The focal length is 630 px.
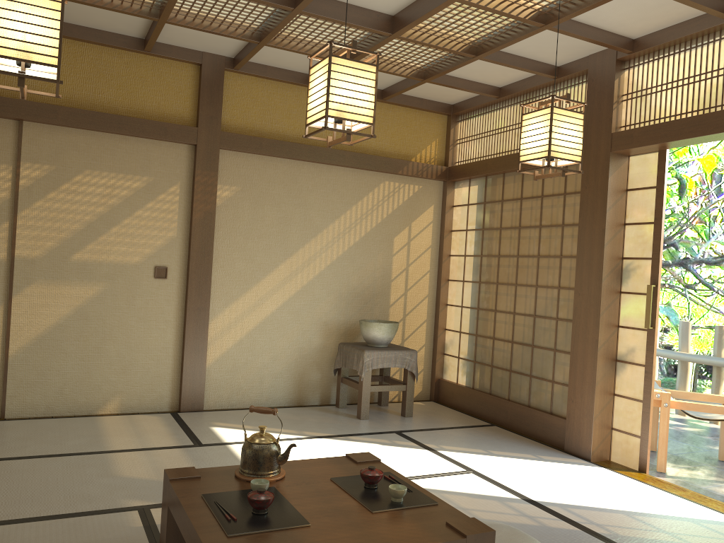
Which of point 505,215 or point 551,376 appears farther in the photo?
point 505,215

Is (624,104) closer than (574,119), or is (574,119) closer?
(574,119)

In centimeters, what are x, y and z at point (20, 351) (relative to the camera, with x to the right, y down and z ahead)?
(-257, 60, 472)

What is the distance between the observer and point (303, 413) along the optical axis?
541 cm

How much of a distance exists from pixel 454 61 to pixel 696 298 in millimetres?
6668

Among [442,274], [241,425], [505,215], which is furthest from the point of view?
[442,274]

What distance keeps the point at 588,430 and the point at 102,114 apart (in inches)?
172

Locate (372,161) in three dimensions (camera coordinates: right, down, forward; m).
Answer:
(0.10, -1.04, 5.93)

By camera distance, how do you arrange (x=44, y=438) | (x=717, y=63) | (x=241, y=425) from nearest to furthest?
(x=717, y=63)
(x=44, y=438)
(x=241, y=425)

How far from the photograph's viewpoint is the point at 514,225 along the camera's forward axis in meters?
5.52

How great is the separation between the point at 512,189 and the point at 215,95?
8.80 feet

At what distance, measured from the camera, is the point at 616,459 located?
4.55 metres

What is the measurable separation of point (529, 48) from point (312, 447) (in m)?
3.32

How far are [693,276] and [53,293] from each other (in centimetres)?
881

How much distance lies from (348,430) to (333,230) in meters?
1.87

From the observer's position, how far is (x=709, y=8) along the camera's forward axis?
3.63 metres

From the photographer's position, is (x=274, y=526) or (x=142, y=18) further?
(x=142, y=18)

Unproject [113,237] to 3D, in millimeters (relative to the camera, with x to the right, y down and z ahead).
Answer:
(-1980, -268, 4994)

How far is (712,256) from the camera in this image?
9416mm

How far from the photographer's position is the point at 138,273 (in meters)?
5.09

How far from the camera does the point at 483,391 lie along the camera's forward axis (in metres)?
5.77

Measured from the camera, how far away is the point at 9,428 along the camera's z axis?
14.4 feet

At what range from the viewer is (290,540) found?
6.91 ft
